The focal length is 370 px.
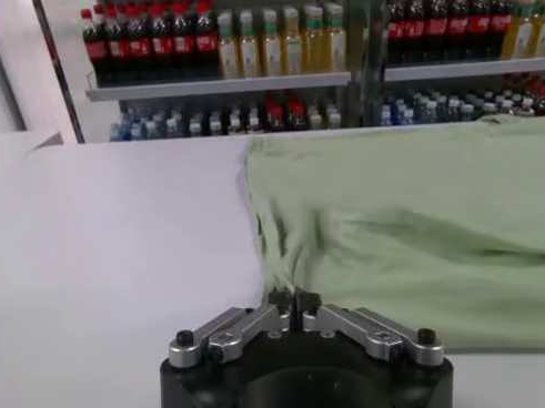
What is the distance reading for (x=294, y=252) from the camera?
27.6cm

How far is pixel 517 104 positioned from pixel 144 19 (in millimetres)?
1343

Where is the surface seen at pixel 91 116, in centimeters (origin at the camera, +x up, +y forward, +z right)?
(34.6, 145.3, -72.0)

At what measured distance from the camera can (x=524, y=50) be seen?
1253 millimetres

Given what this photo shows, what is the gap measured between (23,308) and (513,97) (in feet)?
5.39

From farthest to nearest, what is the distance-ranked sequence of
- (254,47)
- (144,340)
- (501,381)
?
(254,47)
(144,340)
(501,381)

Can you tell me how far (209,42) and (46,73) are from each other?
1.15m

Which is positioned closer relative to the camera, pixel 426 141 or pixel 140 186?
pixel 140 186

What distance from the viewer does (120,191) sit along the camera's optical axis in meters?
0.39

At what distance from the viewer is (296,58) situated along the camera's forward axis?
1.23 metres

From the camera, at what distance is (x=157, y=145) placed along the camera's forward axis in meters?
0.49

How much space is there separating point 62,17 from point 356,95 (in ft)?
3.67

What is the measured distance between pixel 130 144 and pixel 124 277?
0.924ft

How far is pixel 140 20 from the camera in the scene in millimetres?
1171

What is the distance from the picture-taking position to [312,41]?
4.001 feet

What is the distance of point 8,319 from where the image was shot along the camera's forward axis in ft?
0.78

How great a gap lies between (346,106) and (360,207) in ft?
3.53

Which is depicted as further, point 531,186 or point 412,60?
point 412,60

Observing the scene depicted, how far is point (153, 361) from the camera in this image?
20.6 cm

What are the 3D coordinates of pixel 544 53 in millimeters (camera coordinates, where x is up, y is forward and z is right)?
(516, 1259, 936)

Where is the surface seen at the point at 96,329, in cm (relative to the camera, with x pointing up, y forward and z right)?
(-7.9, 22.8, -11.1)

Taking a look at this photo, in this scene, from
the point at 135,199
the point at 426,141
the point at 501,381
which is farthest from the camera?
the point at 426,141

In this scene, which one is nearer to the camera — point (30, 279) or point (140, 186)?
point (30, 279)
